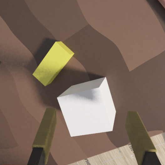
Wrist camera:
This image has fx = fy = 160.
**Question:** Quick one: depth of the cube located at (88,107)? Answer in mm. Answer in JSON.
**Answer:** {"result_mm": 192}

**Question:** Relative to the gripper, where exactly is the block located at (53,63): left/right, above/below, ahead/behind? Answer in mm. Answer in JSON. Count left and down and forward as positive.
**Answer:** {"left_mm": 52, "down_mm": -20, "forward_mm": 100}

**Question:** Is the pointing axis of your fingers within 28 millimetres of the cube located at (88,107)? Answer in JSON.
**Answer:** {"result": true}

